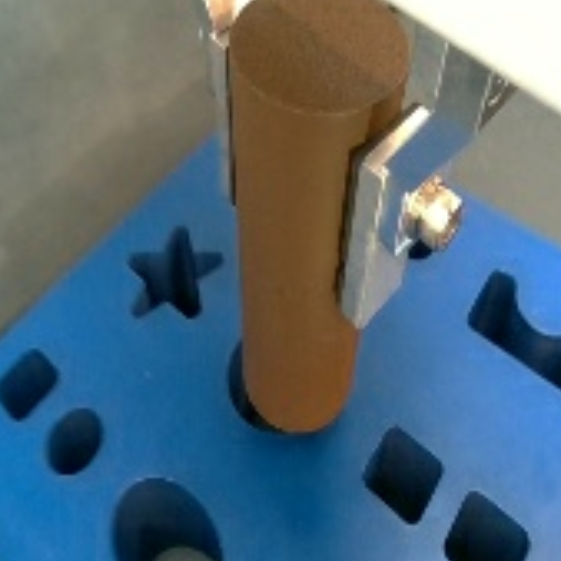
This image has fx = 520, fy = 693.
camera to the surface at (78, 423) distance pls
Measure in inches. Approximately 8.1 in.
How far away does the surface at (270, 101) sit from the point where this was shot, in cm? Approximately 11.4 cm.
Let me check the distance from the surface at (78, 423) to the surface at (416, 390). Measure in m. Approximately 0.135 m.
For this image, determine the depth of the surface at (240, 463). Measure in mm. Approximately 188 mm.
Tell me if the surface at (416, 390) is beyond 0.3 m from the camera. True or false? False.
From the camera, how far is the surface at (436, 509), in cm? Approximately 17.6 cm.
